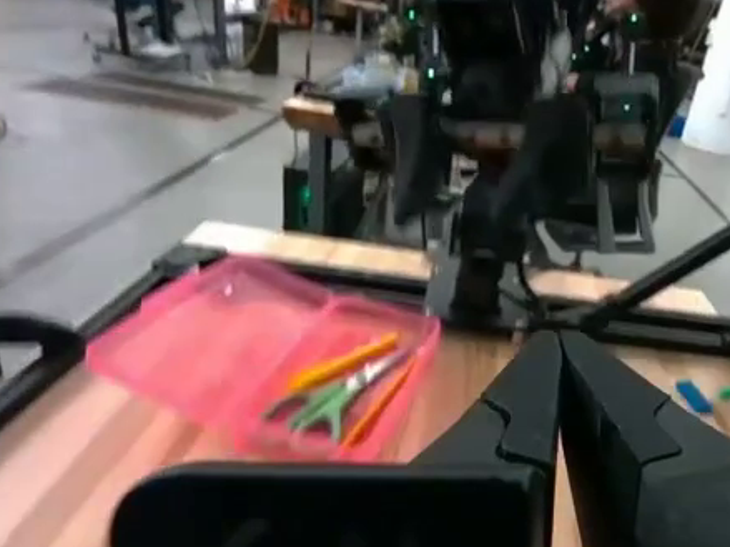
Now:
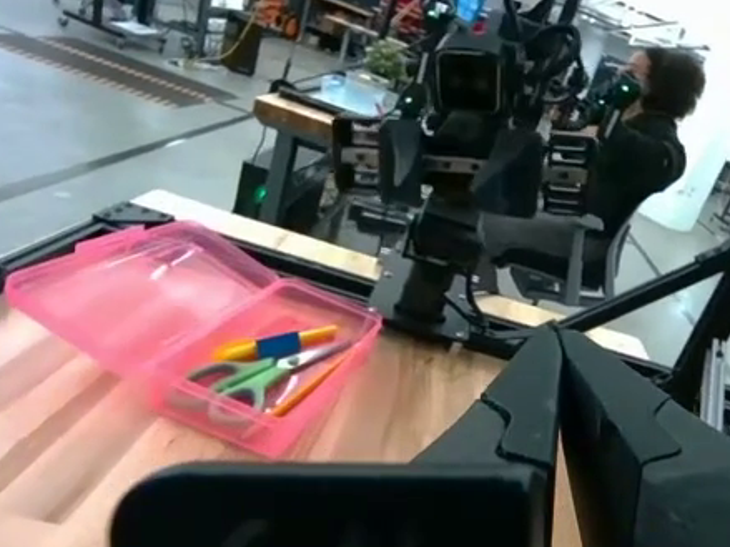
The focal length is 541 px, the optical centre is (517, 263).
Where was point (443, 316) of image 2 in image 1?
[499, 307]
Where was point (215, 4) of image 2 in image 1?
[228, 10]
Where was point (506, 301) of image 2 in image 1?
[559, 275]
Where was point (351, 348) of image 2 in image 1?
[415, 355]
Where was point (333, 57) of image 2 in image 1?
[350, 39]
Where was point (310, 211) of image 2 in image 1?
[356, 203]
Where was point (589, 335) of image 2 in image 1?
[650, 297]
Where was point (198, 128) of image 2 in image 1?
[237, 138]
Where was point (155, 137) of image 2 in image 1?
[199, 154]
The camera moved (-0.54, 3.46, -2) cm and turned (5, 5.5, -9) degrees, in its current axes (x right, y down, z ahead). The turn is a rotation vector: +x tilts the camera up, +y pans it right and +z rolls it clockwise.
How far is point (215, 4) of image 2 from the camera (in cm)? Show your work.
Match in image 1: (228, 10)
Lens distortion: small
With the camera's turn undone = (228, 10) rotated by (-5, -5.5, 9) degrees = (212, 8)
Parallax in y = 8 − 4 = 4 px, too small to triangulate
Depth ≈ 495.7 cm
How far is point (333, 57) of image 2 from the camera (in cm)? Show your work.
Match in image 1: (350, 39)
Lens distortion: small
With the camera's turn undone = (350, 39) rotated by (-5, -5.5, 9) degrees = (332, 59)
Parallax in y = 59 − 57 = 2 px, too small to triangulate
Depth ≈ 504.9 cm
